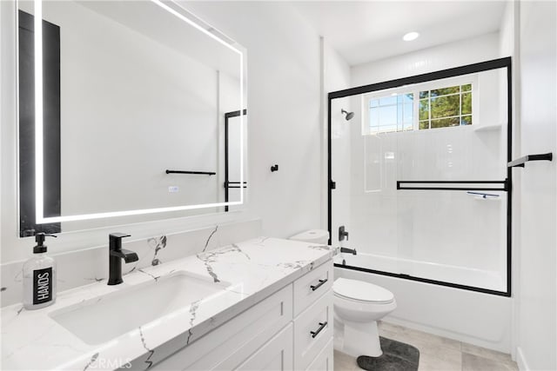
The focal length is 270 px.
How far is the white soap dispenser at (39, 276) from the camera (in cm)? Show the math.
Opposite edges: (38, 232), (38, 308)
Real size ≈ 20.5 cm
Apparent size = 308 − 232 = 76 px
Depth = focal length × real size ÷ apparent size = 270 × 20.5 ÷ 76 = 72.8 cm
